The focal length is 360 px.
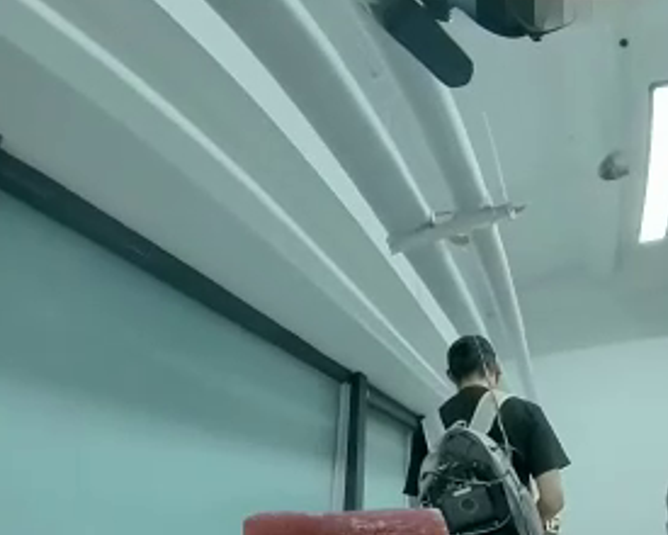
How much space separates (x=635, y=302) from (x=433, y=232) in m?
2.420

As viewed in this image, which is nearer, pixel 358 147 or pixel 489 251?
pixel 358 147

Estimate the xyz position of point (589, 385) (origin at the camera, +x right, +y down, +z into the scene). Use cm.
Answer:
(187.6, 73.8, 225.2)

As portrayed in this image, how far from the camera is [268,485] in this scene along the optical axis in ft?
3.363

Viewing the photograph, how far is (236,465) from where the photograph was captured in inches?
37.89

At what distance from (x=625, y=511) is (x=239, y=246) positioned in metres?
2.677

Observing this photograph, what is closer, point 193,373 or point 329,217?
point 193,373

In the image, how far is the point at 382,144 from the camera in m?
0.925

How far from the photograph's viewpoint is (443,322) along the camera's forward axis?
5.524 feet

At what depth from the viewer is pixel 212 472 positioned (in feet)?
2.917

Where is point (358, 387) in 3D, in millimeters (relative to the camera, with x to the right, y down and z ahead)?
(103, 507, 1515)

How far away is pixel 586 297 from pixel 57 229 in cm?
325.7

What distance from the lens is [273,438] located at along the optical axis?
1120 mm

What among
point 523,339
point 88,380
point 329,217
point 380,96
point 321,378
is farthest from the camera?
point 380,96

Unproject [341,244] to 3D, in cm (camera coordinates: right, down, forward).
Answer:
(2.2, -7.3, 119.2)

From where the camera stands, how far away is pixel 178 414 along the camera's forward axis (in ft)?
2.900

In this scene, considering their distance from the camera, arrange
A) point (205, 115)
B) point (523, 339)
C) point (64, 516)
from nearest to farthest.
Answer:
point (64, 516) < point (205, 115) < point (523, 339)

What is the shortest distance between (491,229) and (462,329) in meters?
0.602

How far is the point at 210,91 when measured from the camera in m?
0.825

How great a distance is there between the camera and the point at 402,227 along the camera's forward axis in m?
1.128

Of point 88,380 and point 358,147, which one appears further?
point 358,147

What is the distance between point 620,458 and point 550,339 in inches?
41.88

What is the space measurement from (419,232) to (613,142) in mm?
1676
